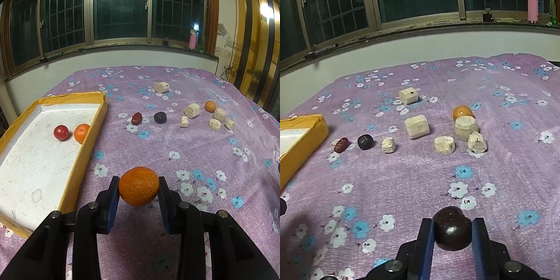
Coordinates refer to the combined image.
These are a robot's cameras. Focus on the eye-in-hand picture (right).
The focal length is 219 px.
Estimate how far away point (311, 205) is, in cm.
23.9
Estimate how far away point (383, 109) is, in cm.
43.1
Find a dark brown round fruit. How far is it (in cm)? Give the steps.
Pixel: (452, 227)
Edges: (451, 206), (454, 251)
Span in pixels = √((454 − 451)² + (251 − 206)²) = 45 px
Real span ≈ 2.5 cm
Distance from the camera = focal length × real span / span in pixels = 219 × 2.5 / 45 = 12.2 cm
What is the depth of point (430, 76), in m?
0.571
